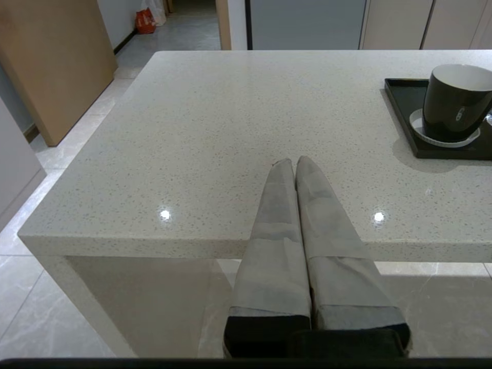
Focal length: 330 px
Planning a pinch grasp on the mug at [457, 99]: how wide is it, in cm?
8.4 centimeters.

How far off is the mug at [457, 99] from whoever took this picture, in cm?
44.0 centimeters.

